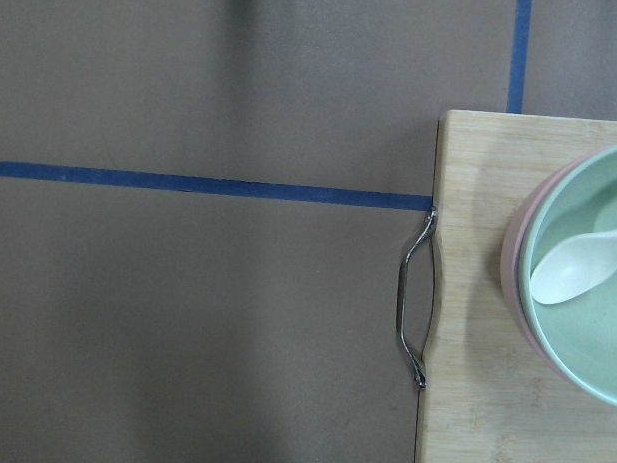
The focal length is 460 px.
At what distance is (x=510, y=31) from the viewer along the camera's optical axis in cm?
30.4

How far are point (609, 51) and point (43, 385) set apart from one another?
0.434m

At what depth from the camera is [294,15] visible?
0.298 metres

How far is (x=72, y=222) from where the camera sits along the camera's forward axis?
29.7 cm

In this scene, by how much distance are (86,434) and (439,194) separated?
0.277m

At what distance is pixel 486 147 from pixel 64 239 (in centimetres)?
27.5

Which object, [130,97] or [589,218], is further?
[130,97]

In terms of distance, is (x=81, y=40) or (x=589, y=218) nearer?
(x=589, y=218)

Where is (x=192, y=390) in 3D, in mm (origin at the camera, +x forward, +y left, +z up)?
(304, 76, -104)

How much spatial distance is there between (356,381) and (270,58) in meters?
0.219

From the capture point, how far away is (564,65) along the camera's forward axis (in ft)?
1.004

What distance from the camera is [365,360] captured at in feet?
1.010

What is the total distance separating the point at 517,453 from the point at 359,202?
193 mm

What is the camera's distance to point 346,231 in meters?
0.304

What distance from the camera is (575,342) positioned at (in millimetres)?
263

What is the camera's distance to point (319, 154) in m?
0.301

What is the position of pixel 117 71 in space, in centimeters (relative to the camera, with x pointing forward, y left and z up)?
(29.5, 12.1, 10.2)

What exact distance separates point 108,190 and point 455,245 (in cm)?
22.4

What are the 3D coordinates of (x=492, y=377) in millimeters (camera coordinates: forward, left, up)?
(297, -118, -94)

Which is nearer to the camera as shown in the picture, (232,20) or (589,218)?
(589,218)

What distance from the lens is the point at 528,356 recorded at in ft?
0.974
